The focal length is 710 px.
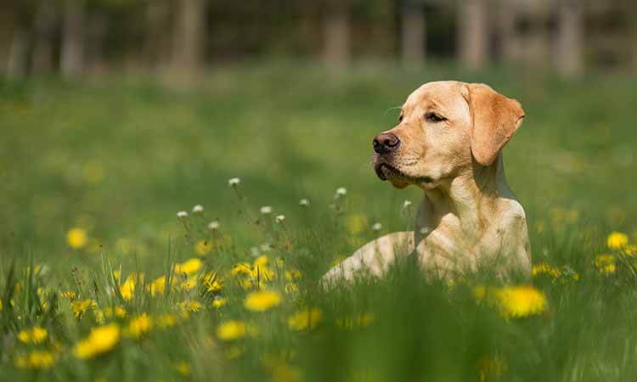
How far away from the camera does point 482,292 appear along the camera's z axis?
82.5 inches

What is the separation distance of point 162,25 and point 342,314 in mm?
34490

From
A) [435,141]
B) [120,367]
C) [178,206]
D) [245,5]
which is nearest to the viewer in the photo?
[120,367]

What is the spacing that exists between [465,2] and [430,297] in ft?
90.2

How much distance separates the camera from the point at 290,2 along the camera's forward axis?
113ft

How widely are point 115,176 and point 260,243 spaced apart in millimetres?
6696

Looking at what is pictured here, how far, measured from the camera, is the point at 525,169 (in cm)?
1054

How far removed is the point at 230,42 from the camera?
35.1 meters

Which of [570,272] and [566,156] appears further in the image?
[566,156]

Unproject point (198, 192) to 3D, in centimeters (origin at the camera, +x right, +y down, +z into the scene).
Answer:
(-146, 2, 865)

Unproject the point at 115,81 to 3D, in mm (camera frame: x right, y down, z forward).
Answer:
(-5774, -3135, 20359)

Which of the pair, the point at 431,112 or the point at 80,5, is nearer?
the point at 431,112

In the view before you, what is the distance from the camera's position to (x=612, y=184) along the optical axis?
953 cm

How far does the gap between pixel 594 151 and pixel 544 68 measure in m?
8.65

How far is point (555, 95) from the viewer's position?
55.0 ft

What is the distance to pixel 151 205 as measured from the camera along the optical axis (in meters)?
8.37

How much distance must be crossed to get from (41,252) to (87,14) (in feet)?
103

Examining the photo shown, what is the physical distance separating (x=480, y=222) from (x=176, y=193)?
5.99 meters

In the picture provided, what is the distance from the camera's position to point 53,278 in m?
3.39

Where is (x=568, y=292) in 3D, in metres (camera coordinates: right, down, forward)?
(0.81, 0.33, 2.31)

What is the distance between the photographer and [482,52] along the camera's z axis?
2591 cm

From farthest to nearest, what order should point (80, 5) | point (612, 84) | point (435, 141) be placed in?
1. point (80, 5)
2. point (612, 84)
3. point (435, 141)
